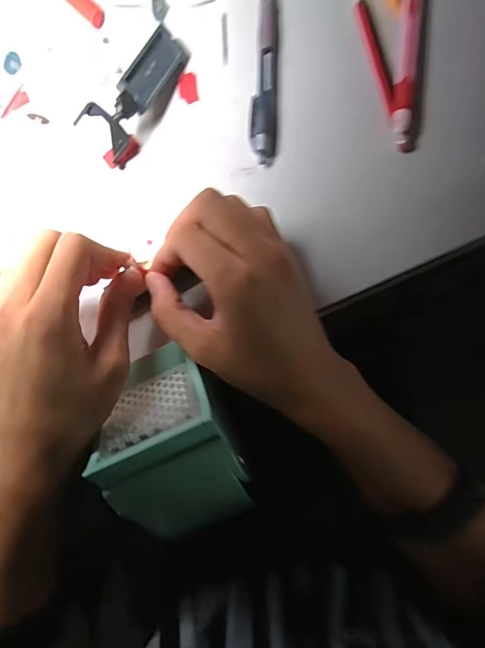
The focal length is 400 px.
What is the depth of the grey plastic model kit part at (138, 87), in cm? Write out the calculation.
Endpoints: (164, 24), (73, 125)
True size ≈ 9.9 cm
Size in pixels = √((164 - 73)² + (125 - 24)²) = 136 px
Depth = focal length · true size / size in pixels = 400 · 9.9 / 136 = 29.1 cm
